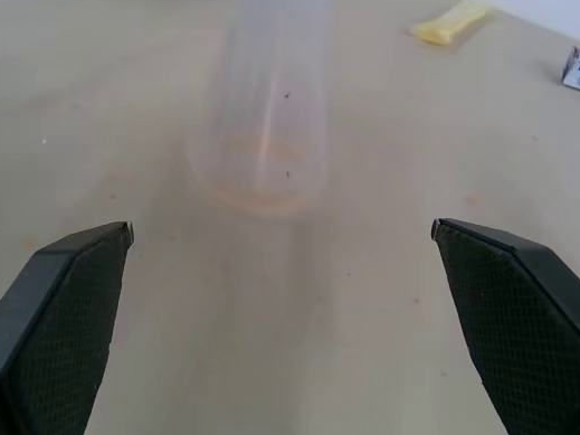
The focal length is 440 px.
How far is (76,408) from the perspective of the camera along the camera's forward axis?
2.73 inches

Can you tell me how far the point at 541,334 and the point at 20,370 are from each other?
2.93 inches

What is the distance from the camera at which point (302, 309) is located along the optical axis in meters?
0.216

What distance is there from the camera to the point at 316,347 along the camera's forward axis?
0.200 m

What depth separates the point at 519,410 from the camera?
0.243 feet

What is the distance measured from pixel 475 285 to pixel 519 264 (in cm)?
1.4

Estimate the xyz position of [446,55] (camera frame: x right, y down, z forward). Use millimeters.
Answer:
(189, -197, 540)

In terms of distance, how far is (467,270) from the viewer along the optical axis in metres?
0.092

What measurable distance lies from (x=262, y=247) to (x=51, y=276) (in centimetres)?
17.7

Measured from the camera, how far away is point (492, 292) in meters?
0.082

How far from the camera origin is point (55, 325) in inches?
2.49

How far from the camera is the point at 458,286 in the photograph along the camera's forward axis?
9.6 centimetres

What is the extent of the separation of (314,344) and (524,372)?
135 millimetres

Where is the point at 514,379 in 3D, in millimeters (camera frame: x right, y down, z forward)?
(37, 27, 75)

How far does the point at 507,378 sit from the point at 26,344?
75mm

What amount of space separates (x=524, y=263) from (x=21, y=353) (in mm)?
76

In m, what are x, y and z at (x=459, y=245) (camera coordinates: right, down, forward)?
(0.036, 0.006, 0.095)

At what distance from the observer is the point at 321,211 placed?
27.4 centimetres
